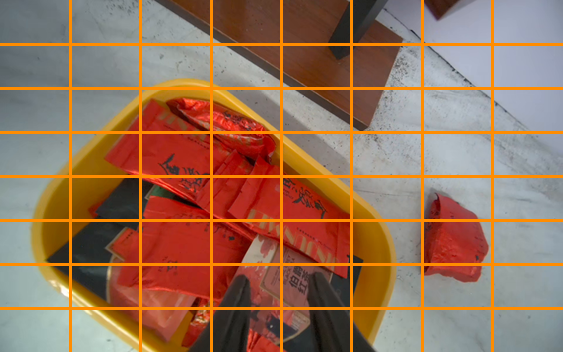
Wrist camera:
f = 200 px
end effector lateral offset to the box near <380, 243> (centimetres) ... right: 8.8
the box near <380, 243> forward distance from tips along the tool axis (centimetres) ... 6.6
